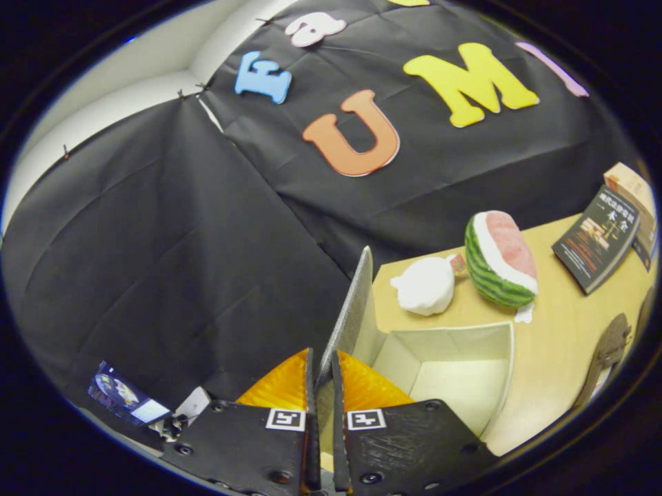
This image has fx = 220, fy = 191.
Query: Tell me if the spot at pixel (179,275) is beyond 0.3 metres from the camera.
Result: Yes.
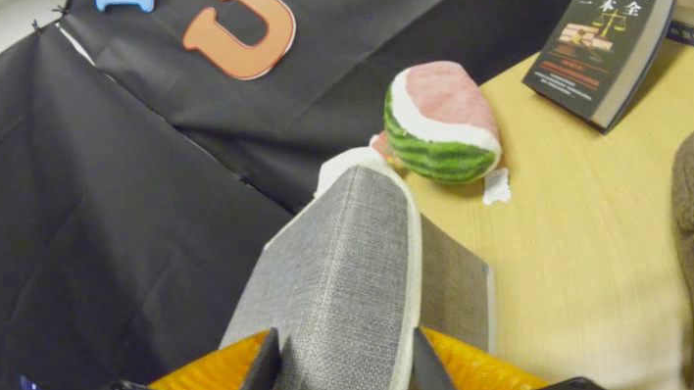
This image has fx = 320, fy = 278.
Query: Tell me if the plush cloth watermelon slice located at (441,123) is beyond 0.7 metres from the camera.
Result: No.
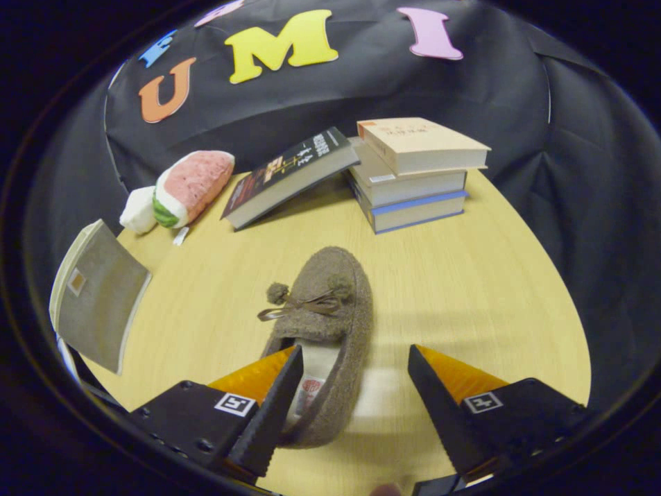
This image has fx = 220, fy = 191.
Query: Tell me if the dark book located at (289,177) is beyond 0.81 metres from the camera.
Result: No.
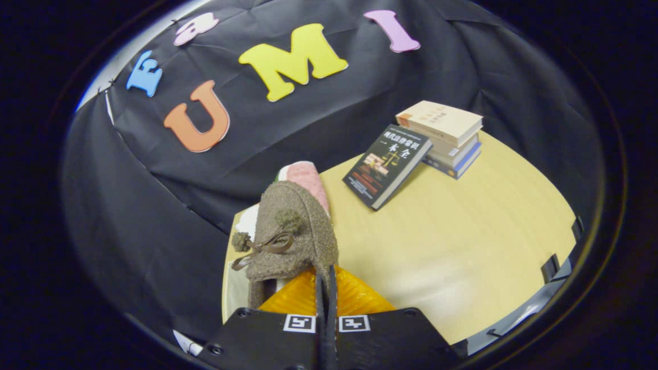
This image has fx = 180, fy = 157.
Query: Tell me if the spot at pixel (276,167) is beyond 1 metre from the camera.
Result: No.
